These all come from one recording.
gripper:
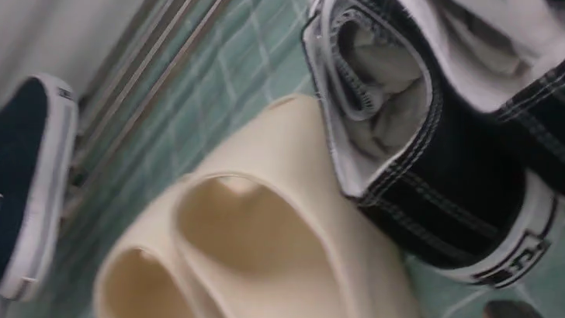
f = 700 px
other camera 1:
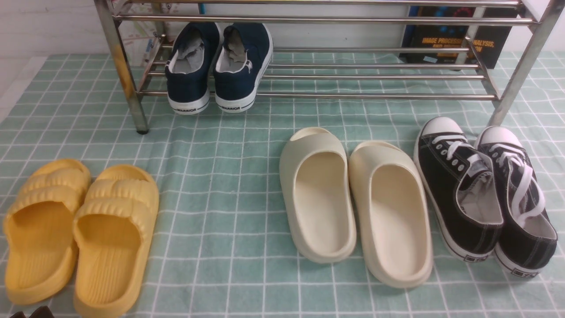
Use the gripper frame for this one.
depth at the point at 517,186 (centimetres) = 26.7
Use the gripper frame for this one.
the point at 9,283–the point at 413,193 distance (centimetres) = 48.7
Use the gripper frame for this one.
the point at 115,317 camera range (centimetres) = 47.1
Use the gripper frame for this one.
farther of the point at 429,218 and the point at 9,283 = point at 9,283
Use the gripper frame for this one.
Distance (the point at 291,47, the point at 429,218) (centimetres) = 26.5
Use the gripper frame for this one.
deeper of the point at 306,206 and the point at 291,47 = point at 291,47
